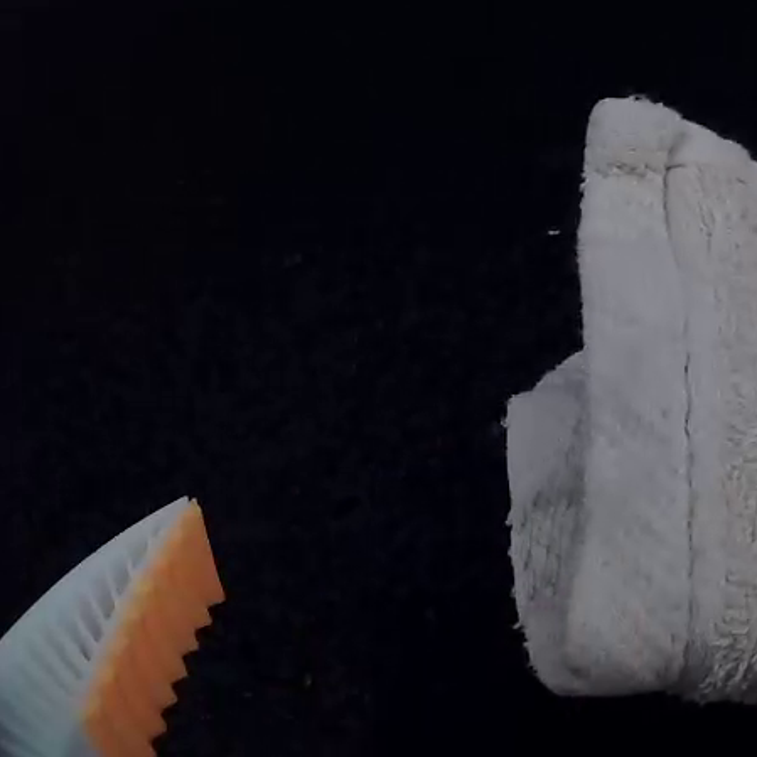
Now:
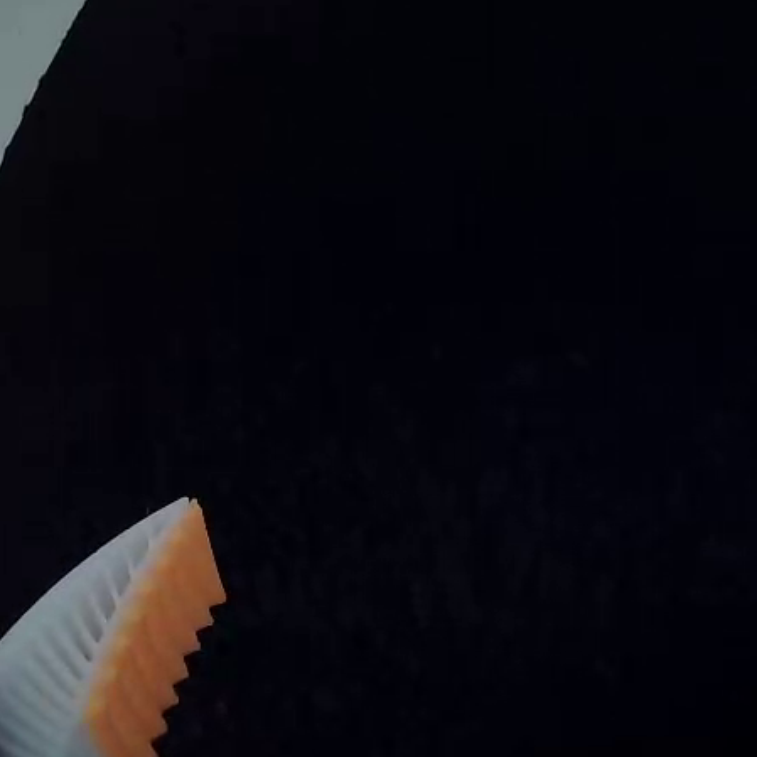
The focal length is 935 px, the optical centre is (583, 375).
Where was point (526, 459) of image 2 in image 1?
[207, 204]
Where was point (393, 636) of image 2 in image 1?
[72, 444]
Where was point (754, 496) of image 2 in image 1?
[483, 185]
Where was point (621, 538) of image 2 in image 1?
[314, 268]
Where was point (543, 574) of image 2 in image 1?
[225, 330]
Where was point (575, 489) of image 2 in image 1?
[261, 224]
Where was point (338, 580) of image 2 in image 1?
[21, 394]
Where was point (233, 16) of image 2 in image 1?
out of view
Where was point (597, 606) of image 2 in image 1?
[289, 356]
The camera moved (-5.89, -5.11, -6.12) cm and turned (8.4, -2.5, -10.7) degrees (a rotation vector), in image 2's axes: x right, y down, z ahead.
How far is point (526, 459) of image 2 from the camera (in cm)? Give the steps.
In image 1: (207, 204)
Lens distortion: too large to triangulate
Depth ≈ 27.5 cm
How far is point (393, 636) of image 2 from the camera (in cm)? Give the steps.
In image 1: (72, 444)
Lens distortion: too large to triangulate
Depth ≈ 24.3 cm
